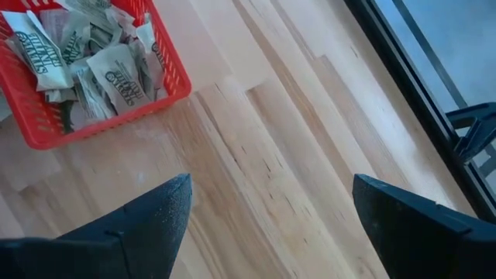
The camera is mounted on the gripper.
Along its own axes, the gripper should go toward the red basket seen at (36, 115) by 0.163 meters left and 0.011 meters up.
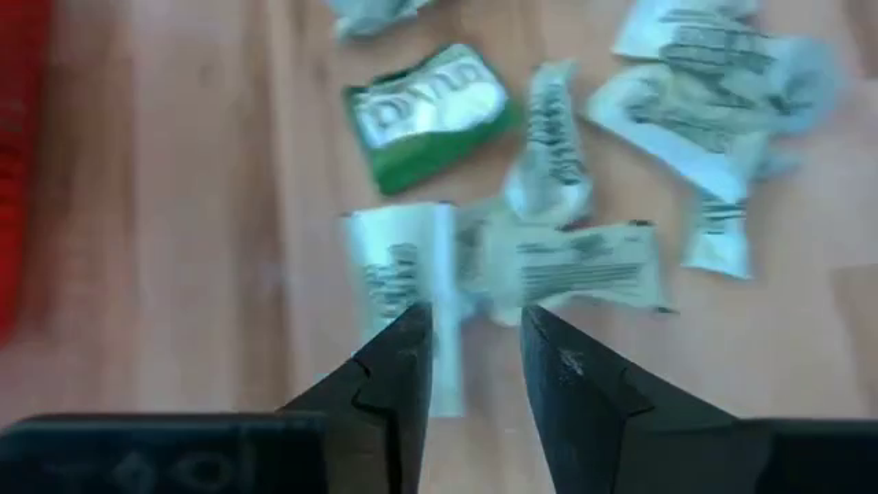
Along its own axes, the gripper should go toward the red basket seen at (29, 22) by 0.137 meters left and 0.075 meters up.
